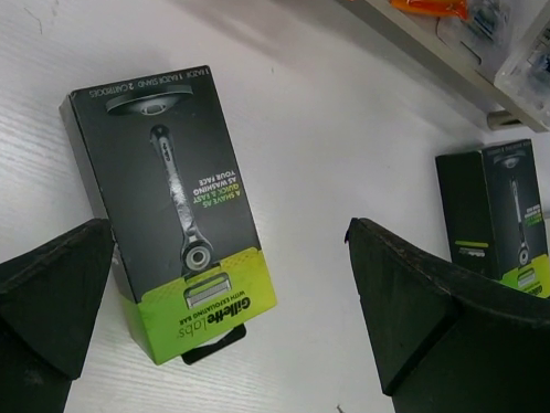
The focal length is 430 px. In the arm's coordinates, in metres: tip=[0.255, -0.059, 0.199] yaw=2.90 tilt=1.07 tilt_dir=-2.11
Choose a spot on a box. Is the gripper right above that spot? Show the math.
Box: pixel (149, 137)
Spot straight below the gripper: (135, 226)
Error right in the picture ≈ 0.007 m
Error up in the picture ≈ 0.055 m
Picture right, in the arm's axes = (cos(yaw), sin(yaw)) = (cos(2.90), sin(2.90)) = (-0.971, 0.239)
Picture up, in the arm's axes = (-sin(yaw), cos(yaw)) = (-0.239, -0.971)
Move = error right × picture right + error up × picture up = 0.007 × (-0.971, 0.239) + 0.055 × (-0.239, -0.971) = (-0.020, -0.052) m
New position = tip + move = (0.255, -0.059) + (-0.020, -0.052) = (0.235, -0.111) m
Length of the move = √((-0.020)² + (-0.052)²) = 0.056 m
Lined up (within 0.02 m)? 0.056 ≥ 0.02, so no
